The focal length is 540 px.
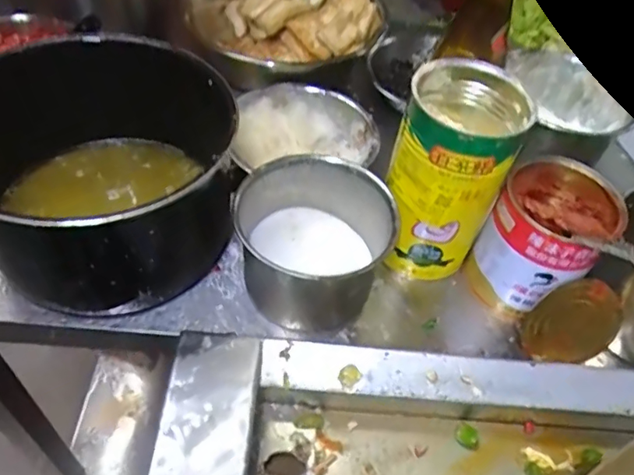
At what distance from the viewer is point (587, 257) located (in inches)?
16.88

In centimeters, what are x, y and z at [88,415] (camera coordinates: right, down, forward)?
(-45.7, 35.6, 107.9)

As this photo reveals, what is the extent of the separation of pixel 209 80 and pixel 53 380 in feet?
2.949

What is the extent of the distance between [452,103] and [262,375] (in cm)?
28.8

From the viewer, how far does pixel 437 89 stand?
460mm

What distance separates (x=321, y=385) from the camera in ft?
1.519

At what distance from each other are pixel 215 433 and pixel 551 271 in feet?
0.983

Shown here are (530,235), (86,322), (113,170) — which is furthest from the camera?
(113,170)

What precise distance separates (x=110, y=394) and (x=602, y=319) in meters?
0.954

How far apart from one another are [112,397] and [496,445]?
2.810ft

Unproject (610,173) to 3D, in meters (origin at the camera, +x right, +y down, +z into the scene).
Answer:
(0.375, -0.082, 0.691)

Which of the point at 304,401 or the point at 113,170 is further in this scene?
the point at 113,170

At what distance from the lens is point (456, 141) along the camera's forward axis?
399 millimetres

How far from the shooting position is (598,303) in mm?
454

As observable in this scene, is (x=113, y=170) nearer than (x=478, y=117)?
No

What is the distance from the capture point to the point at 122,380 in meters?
1.111

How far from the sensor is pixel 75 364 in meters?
1.131

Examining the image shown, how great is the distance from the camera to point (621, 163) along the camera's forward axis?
68.1 cm

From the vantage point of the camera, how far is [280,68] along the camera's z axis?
59.6 cm

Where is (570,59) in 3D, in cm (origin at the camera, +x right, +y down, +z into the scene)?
(28.1, -19.8, 60.0)

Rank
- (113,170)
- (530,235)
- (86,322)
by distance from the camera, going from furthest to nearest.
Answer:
(113,170) → (86,322) → (530,235)

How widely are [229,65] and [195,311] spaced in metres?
0.253

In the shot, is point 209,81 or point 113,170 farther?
point 113,170
